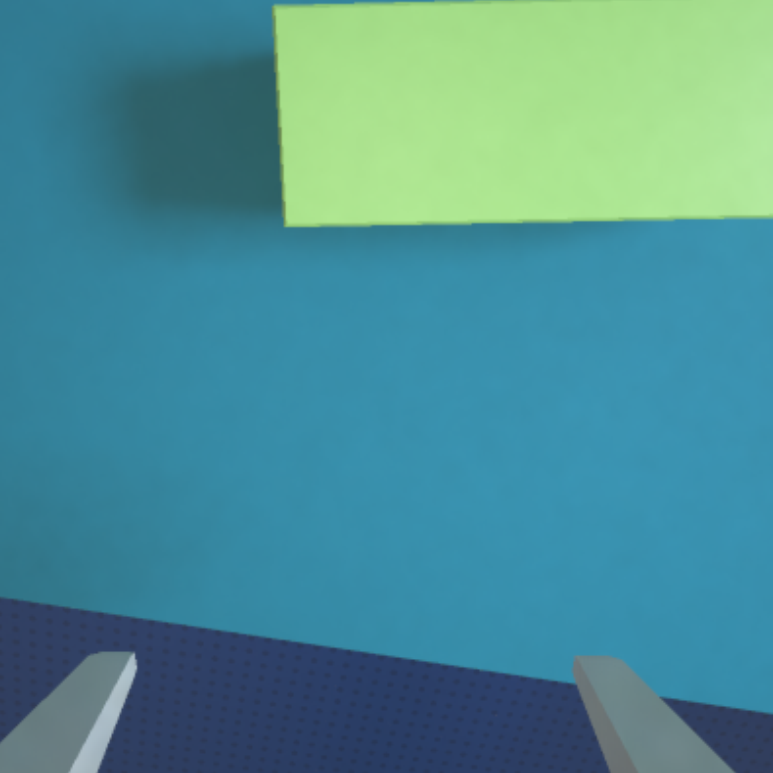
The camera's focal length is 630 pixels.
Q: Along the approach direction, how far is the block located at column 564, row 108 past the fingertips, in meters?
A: 0.040 meters
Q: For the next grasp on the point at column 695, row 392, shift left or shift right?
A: right
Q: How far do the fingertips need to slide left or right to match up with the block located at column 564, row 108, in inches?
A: 1.4 inches right
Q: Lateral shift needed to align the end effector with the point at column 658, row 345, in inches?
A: 3.2 inches right
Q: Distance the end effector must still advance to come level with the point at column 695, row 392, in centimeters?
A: 8.3 centimeters
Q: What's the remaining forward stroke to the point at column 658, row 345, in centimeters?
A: 8.3 centimeters
